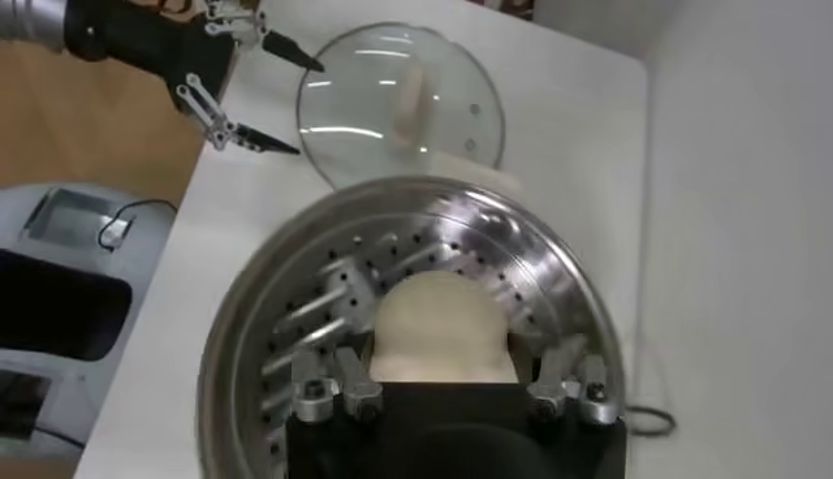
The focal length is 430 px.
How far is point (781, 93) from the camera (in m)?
0.444
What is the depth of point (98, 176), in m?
1.213
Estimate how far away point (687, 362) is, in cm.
48.3
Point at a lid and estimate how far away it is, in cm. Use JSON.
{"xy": [400, 108], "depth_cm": 50.0}
